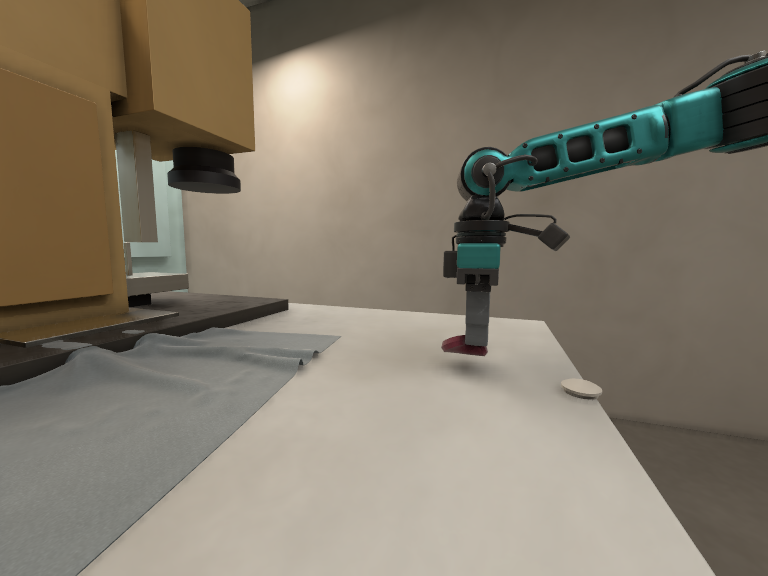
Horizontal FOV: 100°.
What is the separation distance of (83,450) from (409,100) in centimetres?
215.6

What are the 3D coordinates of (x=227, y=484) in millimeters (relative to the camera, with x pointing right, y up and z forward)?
(-112, -140, 231)

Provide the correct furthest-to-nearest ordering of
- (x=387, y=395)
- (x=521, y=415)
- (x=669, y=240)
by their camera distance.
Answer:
(x=669, y=240) > (x=387, y=395) > (x=521, y=415)

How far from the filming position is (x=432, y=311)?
81.07 inches

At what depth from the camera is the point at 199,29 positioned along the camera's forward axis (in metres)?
0.706

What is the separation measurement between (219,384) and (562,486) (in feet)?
1.217

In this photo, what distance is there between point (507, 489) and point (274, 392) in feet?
0.859

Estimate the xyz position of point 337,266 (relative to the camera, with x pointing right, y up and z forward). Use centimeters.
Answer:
(-32.2, 14.9, 224.2)

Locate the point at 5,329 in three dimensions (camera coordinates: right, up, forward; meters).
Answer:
(-0.578, -0.063, 0.495)

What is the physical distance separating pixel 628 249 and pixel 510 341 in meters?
1.530

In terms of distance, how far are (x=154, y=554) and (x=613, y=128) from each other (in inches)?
21.62

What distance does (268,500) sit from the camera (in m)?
0.217

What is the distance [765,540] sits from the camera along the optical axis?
1.040 m

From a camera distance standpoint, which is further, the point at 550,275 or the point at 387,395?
the point at 550,275

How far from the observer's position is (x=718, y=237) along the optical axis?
5.125 feet

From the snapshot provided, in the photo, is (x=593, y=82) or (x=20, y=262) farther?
(x=593, y=82)

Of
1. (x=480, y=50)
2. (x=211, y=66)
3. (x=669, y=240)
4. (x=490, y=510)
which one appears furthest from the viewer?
(x=480, y=50)

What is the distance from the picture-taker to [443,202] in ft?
6.441

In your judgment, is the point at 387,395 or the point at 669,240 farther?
the point at 669,240

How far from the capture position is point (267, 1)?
2195 millimetres

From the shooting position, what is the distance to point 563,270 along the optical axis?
5.884 feet

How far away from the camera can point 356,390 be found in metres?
0.387

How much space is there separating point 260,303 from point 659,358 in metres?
1.985
